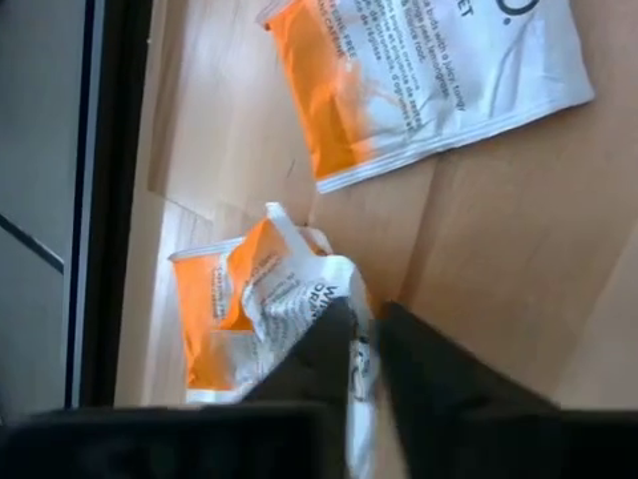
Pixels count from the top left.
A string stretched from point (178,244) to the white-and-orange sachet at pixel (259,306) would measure 3.1 inches.
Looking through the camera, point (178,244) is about 7.6 inches away.
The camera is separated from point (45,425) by 1.4 inches.
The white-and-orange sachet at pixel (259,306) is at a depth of 5.1 inches.
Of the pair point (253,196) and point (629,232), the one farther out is point (253,196).
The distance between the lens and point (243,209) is 6.6 inches.
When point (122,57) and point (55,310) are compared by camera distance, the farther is point (55,310).
